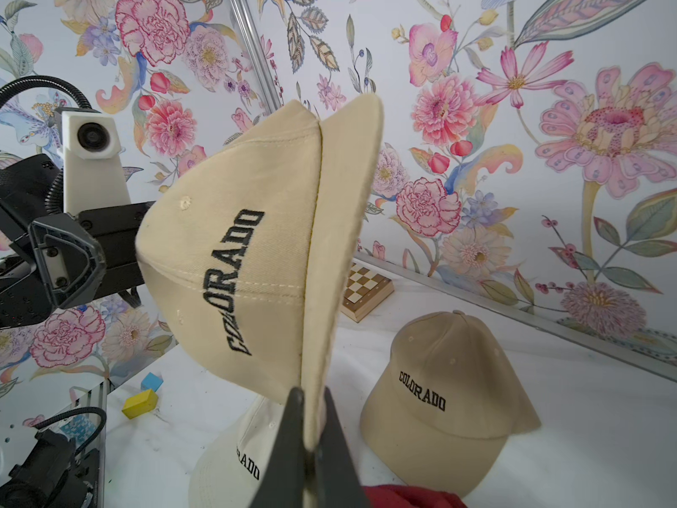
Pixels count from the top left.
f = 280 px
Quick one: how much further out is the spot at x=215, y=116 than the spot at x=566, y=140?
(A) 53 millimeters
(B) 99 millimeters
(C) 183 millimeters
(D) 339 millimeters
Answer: (D) 339 millimeters
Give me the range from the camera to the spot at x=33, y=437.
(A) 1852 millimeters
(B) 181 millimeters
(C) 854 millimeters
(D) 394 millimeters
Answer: (D) 394 millimeters
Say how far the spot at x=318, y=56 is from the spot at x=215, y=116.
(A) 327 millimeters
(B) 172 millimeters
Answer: (A) 327 millimeters
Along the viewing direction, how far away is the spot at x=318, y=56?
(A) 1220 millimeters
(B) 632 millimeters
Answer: (B) 632 millimeters
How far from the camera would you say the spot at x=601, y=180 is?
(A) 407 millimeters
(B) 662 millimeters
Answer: (A) 407 millimeters
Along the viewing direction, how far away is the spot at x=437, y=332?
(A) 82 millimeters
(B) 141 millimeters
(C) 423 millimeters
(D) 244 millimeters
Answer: (C) 423 millimeters
